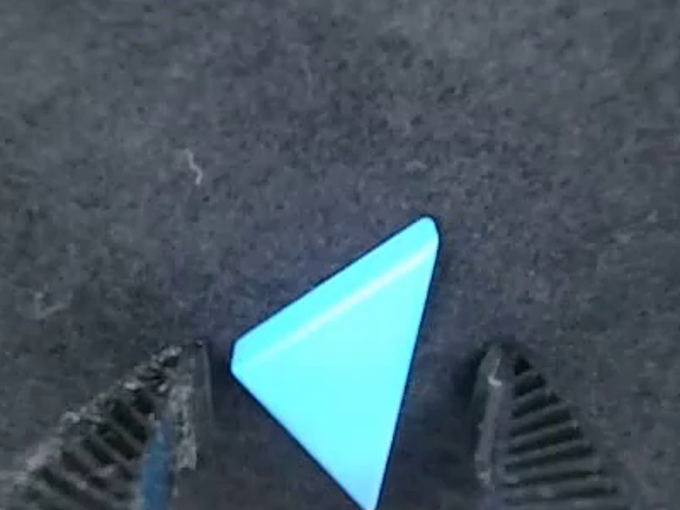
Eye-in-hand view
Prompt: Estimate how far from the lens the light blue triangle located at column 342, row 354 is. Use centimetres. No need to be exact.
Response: 12

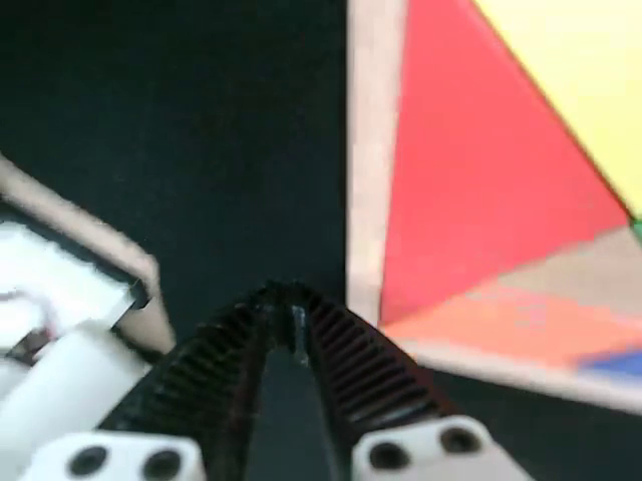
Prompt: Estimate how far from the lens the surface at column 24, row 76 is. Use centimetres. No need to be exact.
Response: 14

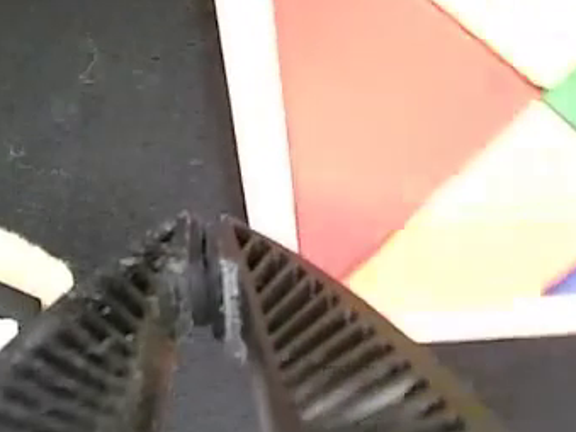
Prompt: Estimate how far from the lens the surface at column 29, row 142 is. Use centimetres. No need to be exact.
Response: 17

